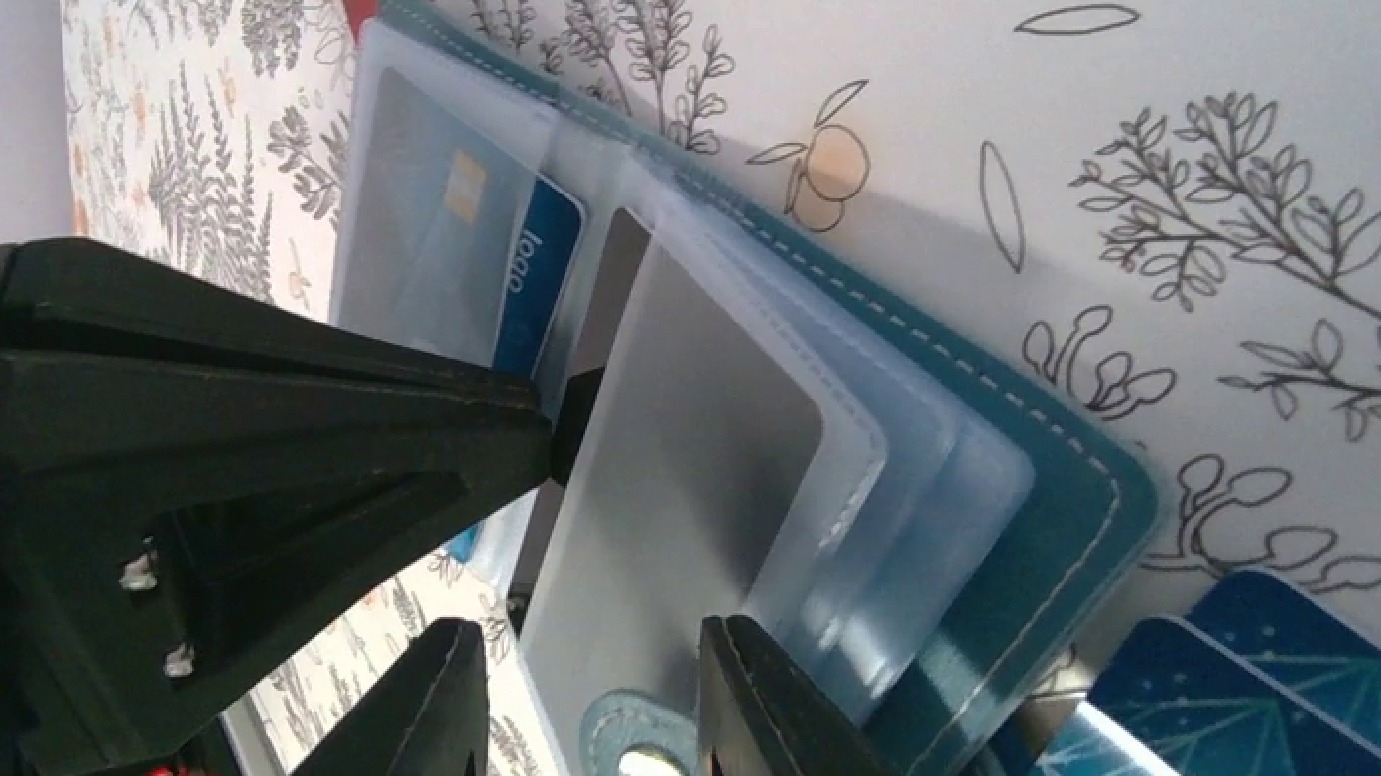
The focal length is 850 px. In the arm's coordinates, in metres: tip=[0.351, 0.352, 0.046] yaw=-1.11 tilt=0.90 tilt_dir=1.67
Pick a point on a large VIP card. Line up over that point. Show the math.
Large VIP card: at (1258, 616)
Spot straight below the gripper: (715, 612)
Gap right in the picture ≈ 0.050 m
Gap up in the picture ≈ 0.013 m
Picture right, in the arm's axes = (cos(yaw), sin(yaw)) = (cos(-1.11), sin(-1.11)) = (0.445, -0.896)
Picture up, in the arm's axes = (-sin(yaw), cos(yaw)) = (0.896, 0.445)
Move = gap right × picture right + gap up × picture up = 0.050 × (0.445, -0.896) + 0.013 × (0.896, 0.445) = (0.034, -0.039) m
New position = tip + move = (0.351, 0.352) + (0.034, -0.039) = (0.385, 0.313) m
Length of the move = √(0.034² + (-0.039)²) = 0.052 m
Lined up before the move (within 0.02 m)? 0.052 ≥ 0.02, so no
